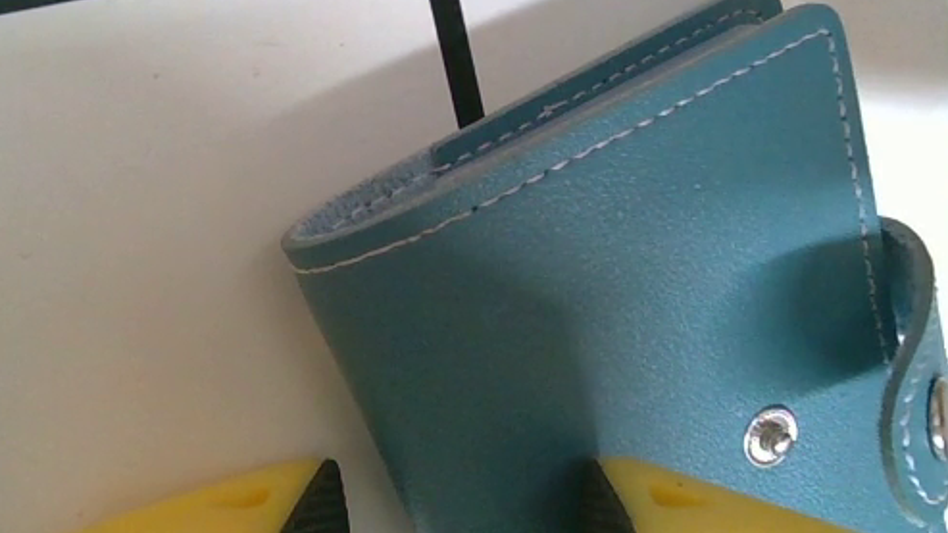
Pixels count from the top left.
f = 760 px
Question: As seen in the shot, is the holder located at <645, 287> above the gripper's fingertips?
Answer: Yes

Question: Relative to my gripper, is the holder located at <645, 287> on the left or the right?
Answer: Right

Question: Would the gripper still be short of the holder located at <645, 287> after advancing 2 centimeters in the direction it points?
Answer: No

